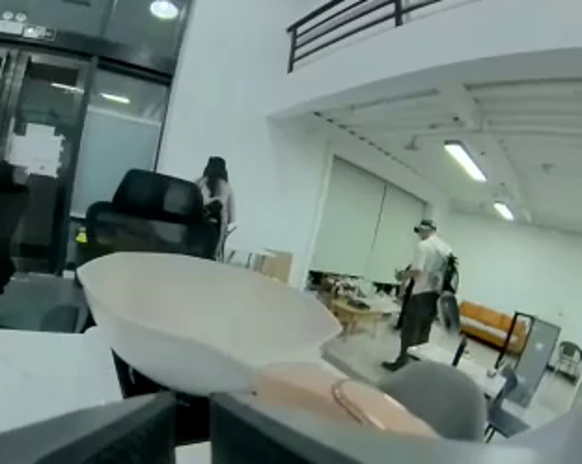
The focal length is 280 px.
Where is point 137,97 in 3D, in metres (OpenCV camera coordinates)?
(-1.582, -1.539, 2.633)

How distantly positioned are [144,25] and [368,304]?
15.519 feet

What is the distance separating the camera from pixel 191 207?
1018 millimetres

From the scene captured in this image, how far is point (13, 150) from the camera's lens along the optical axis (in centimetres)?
186.1

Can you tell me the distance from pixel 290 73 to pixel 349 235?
2580 millimetres

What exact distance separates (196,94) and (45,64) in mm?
1660

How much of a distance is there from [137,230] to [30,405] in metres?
0.750

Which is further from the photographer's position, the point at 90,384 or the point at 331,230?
the point at 331,230

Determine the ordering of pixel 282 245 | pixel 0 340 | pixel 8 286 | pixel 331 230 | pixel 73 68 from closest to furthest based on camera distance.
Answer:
pixel 0 340, pixel 8 286, pixel 73 68, pixel 282 245, pixel 331 230

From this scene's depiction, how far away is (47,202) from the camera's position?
2.155m

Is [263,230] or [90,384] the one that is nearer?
[90,384]

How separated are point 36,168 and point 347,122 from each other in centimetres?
372.3

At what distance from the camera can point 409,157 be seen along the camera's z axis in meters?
4.517

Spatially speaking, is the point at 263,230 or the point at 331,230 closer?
the point at 263,230

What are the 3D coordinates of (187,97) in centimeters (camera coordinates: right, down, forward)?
(-100.1, -144.1, 268.5)

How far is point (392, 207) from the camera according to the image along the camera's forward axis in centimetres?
530.9

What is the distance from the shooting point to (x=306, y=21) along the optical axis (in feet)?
10.186

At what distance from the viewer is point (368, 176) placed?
4751 mm

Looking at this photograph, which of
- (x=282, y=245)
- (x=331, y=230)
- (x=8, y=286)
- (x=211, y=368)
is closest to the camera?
(x=211, y=368)

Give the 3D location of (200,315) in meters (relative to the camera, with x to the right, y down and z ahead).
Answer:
(-0.131, 0.128, 0.396)

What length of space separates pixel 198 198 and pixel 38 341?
0.776m

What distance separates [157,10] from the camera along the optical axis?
8.571 ft

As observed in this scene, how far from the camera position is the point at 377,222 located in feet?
16.656
